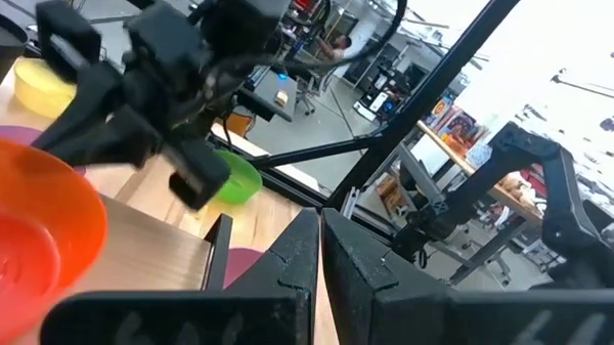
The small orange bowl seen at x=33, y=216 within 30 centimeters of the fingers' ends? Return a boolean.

true

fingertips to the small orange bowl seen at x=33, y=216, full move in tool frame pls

left 17.1 centimeters / down 4.5 centimeters / forward 8.4 centimeters

